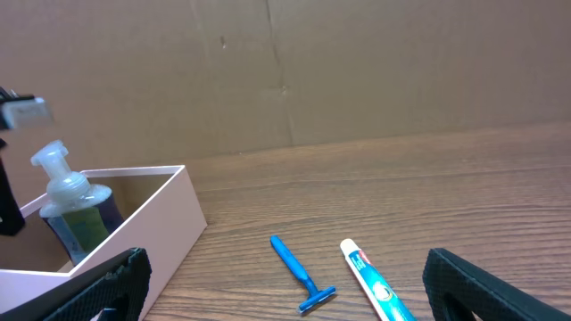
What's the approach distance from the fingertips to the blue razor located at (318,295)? Approximately 130 millimeters
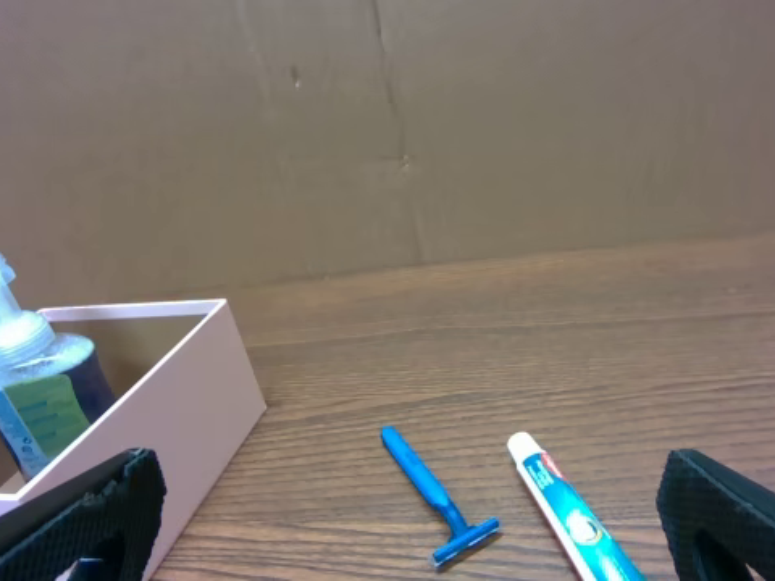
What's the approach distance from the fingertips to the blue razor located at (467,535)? Approximately 130 millimeters
